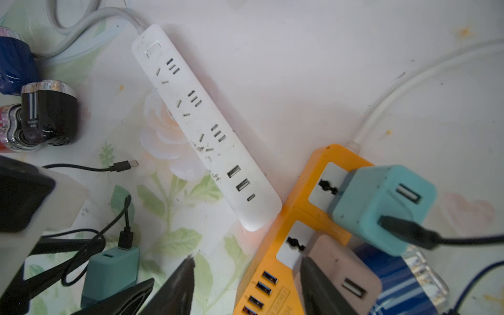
1. Starting at the camera, which would the arm touch after the longer straight move, the white power strip at pixel (244, 185) or the teal adapter at pixel (378, 192)? Answer in JSON.
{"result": "the white power strip"}
2. Would it be false to say the teal adapter at pixel (378, 192) is to the right of the white power strip at pixel (244, 185) from the camera's view? Answer in JSON.
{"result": "no"}
3. To crop this photo so the white power strip at pixel (244, 185) stays in but the teal adapter at pixel (378, 192) is cut off, which side should I trim from, left or right? Answer in JSON.
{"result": "right"}
